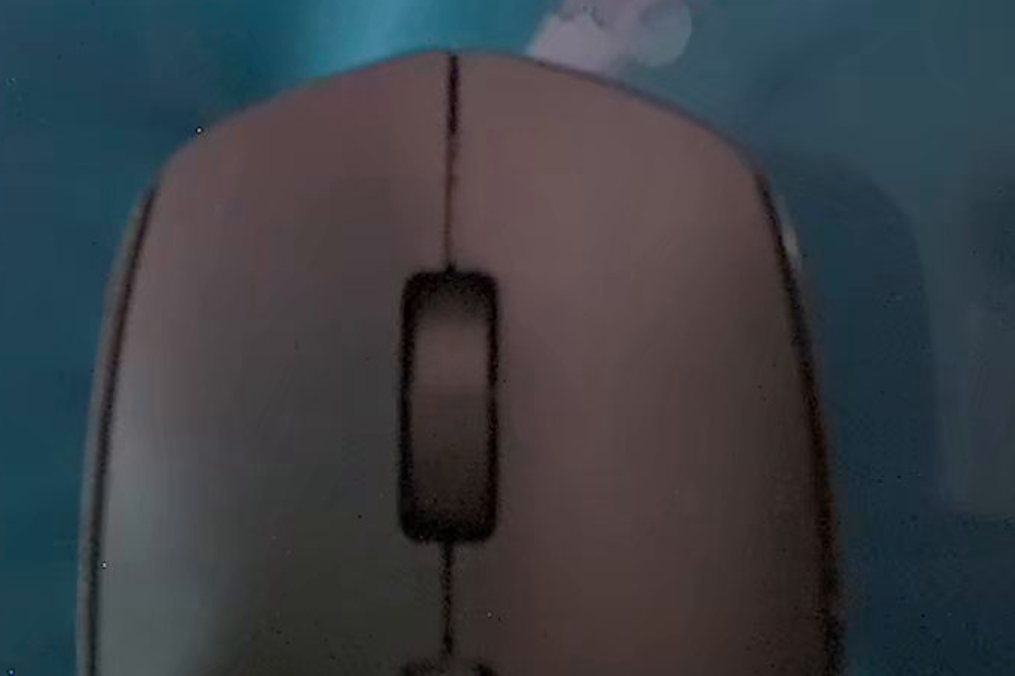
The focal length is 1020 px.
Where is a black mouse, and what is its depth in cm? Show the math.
Pixel: (461, 545)
Opposite edges: (85, 584), (833, 584)
Size in the image = 833 − 85 = 748 px
Physical size ≈ 5.3 cm
Depth = focal length × physical size / size in the image = 1020 × 5.3 / 748 = 7.2 cm
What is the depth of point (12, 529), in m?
0.117
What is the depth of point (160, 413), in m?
0.074
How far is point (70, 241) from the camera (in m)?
0.118
